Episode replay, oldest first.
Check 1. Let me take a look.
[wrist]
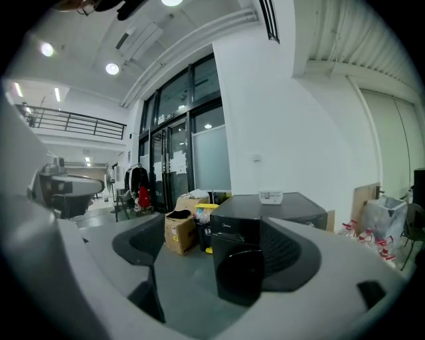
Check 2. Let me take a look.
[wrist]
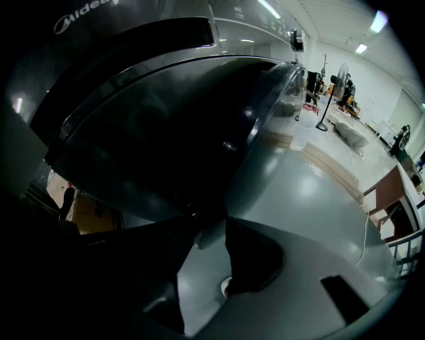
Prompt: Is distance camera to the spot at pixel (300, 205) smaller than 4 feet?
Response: Yes.

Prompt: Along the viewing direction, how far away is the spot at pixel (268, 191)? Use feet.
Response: 2.2 feet.

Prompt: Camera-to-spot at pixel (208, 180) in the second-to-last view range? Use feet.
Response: 6.5 feet.

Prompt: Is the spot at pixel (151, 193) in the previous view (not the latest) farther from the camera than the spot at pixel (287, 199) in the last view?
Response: Yes.

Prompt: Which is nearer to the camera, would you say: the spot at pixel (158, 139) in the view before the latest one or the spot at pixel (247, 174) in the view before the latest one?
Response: The spot at pixel (247, 174) in the view before the latest one.

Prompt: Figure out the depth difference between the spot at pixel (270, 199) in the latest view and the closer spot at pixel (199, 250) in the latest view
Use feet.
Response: 0.4 feet.

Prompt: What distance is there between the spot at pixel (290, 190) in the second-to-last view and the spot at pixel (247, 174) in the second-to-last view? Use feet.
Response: 1.9 feet.

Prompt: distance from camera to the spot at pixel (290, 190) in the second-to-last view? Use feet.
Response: 3.4 feet.

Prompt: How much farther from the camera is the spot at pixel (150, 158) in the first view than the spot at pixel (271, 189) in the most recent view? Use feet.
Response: 7.0 feet.

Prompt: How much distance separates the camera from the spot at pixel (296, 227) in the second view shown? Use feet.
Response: 1.6 feet.

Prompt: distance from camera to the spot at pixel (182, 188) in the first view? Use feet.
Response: 7.4 feet.

